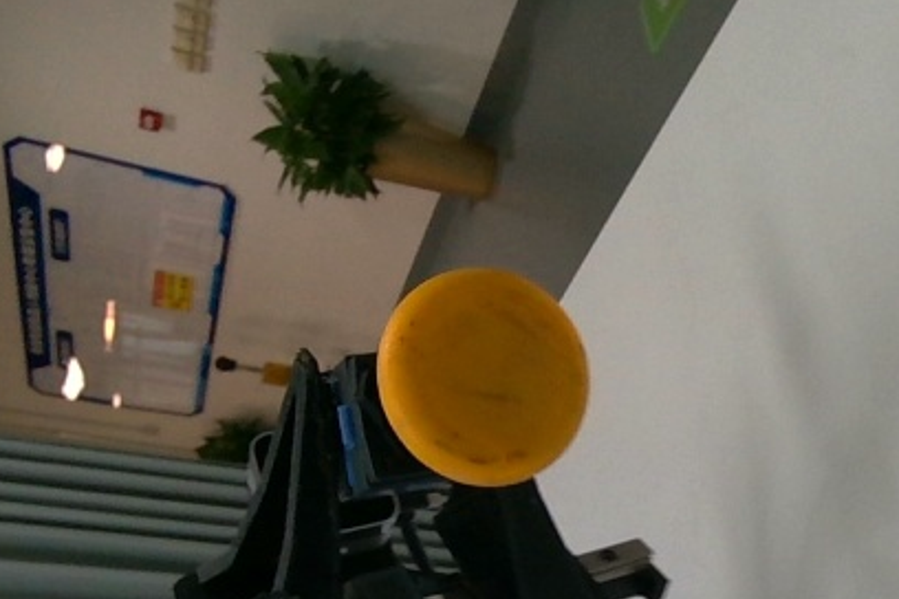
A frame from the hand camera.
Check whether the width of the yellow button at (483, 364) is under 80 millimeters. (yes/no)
Yes
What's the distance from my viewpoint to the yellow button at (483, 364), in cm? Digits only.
16.8
